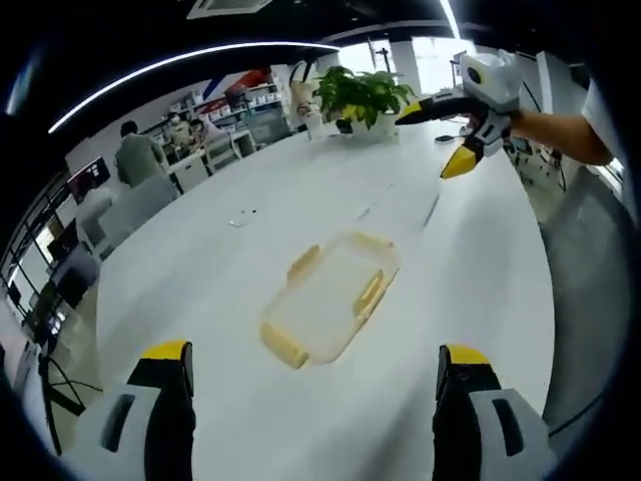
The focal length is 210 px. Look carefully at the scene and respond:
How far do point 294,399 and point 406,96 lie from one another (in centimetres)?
89.4

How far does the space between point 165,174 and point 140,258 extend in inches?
78.74

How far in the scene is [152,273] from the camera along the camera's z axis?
386 mm

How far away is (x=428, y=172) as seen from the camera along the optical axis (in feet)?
1.470

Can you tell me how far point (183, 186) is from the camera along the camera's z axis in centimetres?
230.1

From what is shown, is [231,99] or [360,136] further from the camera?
[231,99]

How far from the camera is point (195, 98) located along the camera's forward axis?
12.632 ft

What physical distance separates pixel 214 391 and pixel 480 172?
705mm

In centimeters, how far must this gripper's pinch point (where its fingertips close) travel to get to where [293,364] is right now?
9.9

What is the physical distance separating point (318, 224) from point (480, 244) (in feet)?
0.898

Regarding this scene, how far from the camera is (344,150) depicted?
2.291 ft

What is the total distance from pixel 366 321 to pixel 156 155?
2490mm

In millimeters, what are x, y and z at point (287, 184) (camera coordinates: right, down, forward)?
(-73, -171, 546)

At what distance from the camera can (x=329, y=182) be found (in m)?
0.498

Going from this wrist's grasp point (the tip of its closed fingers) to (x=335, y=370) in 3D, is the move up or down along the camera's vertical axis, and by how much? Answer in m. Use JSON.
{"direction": "down", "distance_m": 0.067}

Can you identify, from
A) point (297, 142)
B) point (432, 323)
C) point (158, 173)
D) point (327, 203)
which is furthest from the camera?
point (158, 173)

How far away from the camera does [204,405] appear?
0.163 m

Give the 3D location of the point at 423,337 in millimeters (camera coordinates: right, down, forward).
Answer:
(111, 90, 183)

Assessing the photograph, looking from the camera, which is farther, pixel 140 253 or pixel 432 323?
pixel 140 253

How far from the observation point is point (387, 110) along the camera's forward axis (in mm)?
633

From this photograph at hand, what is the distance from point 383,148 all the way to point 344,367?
0.684 metres

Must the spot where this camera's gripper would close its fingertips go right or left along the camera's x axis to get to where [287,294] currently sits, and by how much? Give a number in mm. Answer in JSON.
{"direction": "left", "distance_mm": 32}

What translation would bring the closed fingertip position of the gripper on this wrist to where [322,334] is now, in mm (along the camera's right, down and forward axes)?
(10, 41, 90)

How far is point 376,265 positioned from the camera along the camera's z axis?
272 mm

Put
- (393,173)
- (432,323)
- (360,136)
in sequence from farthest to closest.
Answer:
(360,136), (393,173), (432,323)

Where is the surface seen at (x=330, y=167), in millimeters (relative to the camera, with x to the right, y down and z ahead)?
(43, -233, 580)

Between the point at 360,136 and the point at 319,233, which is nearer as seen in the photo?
the point at 319,233
